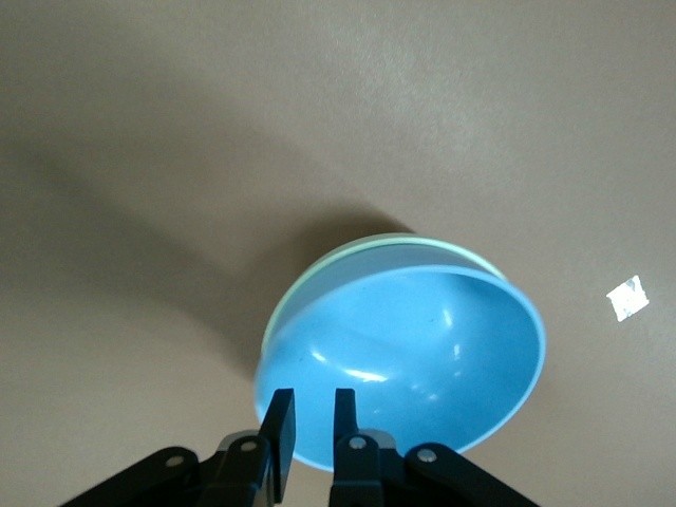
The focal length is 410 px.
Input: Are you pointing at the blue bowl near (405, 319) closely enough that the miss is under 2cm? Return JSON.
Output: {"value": false}
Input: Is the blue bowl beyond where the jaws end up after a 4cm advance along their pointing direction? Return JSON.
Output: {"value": true}
